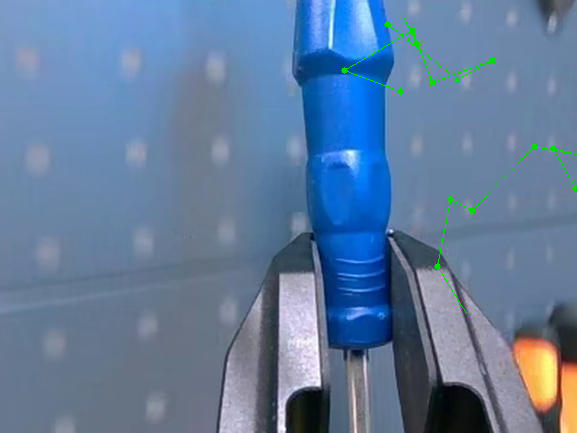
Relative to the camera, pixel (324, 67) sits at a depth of 11.5 centimetres.
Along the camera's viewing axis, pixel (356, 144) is 11.5 centimetres out.
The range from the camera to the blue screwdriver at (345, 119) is 11.5 centimetres.
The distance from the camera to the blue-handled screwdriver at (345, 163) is 11.5 centimetres.
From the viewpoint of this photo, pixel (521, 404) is 7.8 centimetres away.
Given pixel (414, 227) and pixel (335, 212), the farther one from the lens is pixel (414, 227).
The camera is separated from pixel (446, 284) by 10.0 centimetres.
